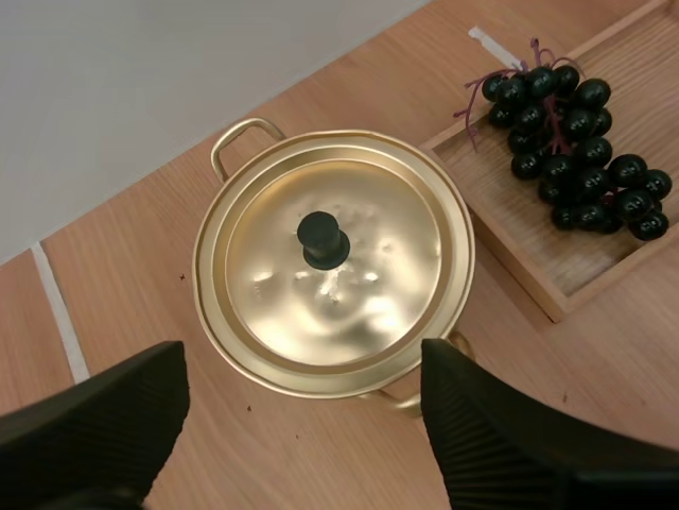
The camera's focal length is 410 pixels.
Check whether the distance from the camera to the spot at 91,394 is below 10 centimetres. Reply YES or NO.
YES
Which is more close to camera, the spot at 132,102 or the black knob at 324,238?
black knob at 324,238
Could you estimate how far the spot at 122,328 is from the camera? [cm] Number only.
32.9
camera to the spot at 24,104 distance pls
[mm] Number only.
280
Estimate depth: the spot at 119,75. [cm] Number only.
30.0
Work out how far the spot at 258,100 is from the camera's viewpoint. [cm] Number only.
38.7
